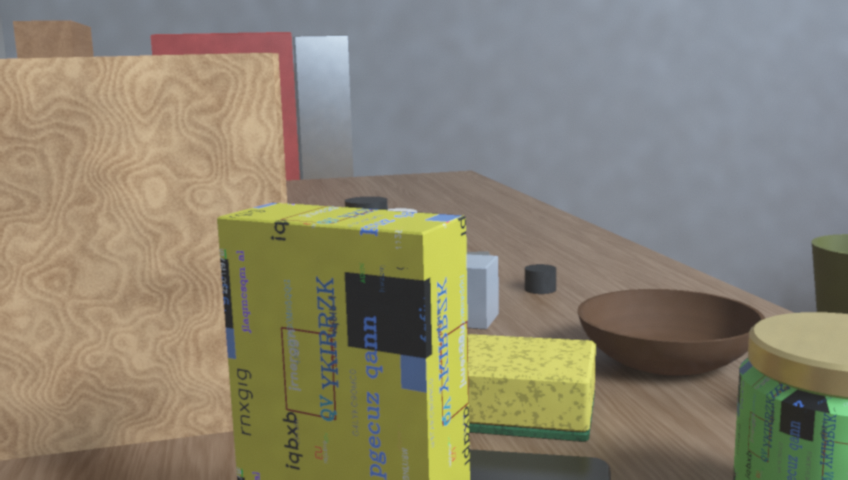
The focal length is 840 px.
(1) How much deeper does the cap at (540, 279) sit in the image than the bowl at (669, 323) (cm)?
Solution: 14.1
(2) Which is closer: the block at (52, 39), the sponge at (531, 387)?
Solution: sponge
(3) Judging by depth only, is the surface at (185, 285) nearer to the viewer than the surface at (751, 71)?
Solution: yes
(4) Okay, the surface at (511, 326) versus the surface at (285, 451): which one's closer to the camera?
Solution: surface at (285, 451)
(5) what is distance of the surface at (409, 69) to the camera
(in cm)
Solution: 400.0
